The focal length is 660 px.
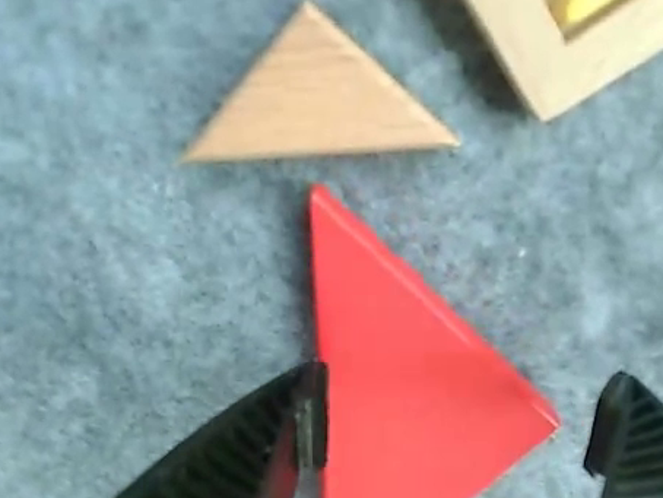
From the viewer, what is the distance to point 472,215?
0.124 m

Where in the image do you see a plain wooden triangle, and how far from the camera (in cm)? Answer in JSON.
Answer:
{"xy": [317, 101], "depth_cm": 11.0}

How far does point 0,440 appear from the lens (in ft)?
0.474

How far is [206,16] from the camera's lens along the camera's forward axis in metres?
0.115

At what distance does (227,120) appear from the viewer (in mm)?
111

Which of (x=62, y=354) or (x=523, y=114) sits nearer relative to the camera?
(x=523, y=114)

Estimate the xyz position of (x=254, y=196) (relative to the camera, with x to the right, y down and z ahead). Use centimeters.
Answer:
(-1.4, -1.0, 12.5)

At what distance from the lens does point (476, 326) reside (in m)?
0.131

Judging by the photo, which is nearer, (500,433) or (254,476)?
(254,476)

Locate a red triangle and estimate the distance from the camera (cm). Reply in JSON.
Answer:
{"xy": [400, 383], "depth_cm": 12.4}

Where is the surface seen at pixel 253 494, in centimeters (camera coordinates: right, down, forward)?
(-1.1, 3.4, 9.1)

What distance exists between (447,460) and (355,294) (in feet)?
0.128

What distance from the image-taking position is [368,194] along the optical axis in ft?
0.405

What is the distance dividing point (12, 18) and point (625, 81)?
0.107m

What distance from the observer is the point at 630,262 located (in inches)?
4.93

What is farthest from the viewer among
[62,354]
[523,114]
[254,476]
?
[62,354]

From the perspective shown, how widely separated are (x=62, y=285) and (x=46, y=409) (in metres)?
0.029

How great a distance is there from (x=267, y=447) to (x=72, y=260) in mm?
58

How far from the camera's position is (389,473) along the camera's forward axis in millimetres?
131
